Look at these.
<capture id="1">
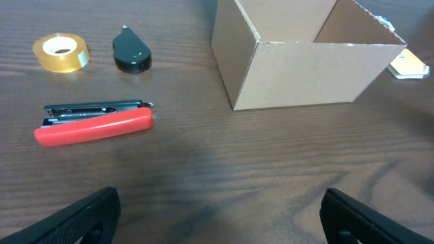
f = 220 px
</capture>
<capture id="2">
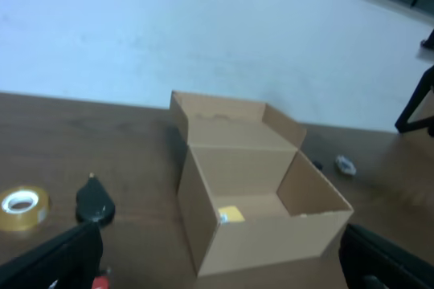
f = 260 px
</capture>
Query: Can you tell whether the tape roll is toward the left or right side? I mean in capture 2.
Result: Left.
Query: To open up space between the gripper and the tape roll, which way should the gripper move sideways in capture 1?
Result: Right.
